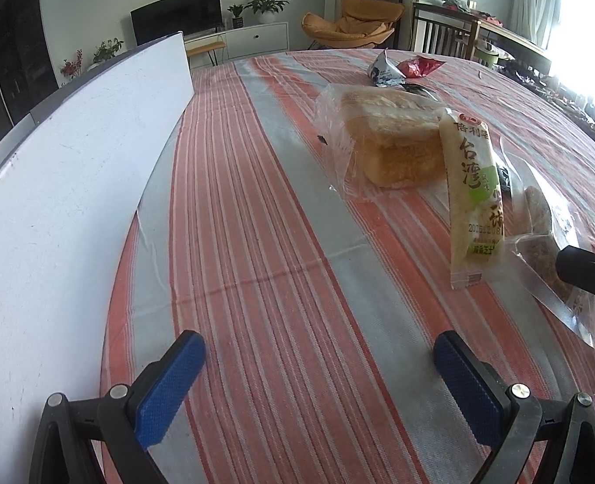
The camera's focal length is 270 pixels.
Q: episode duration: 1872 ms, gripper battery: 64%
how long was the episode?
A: 1872 ms
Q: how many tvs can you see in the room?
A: there's one tv.
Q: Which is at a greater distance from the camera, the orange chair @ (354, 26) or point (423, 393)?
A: The orange chair @ (354, 26).
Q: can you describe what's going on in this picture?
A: a gripper is reaching over a table covered with a striped cloth, with some packaged snacks and bread lying on the right side. a white panel runs along the left. behind it there's a living room with a tv, some plants and a tan lounge chair.
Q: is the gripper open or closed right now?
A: it's open
